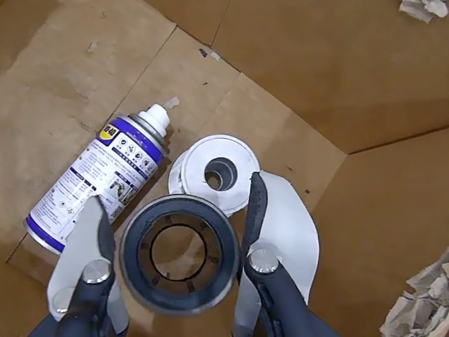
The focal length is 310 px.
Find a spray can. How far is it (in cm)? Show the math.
Position in the image: (99, 174)
Opposite edges: (44, 247), (165, 109)
Apparent size = √((165 - 44)² + (247 - 109)²) = 184 px
Actual size ≈ 11.1 cm
Distance = focal length × actual size / apparent size = 310 × 11.1 / 184 = 18.7 cm
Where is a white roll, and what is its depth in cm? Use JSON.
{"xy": [200, 163], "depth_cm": 16.8}
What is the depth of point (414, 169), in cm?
16.9
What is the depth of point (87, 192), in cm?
17.5
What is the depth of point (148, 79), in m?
0.23
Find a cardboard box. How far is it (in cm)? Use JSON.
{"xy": [387, 57], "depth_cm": 15.0}
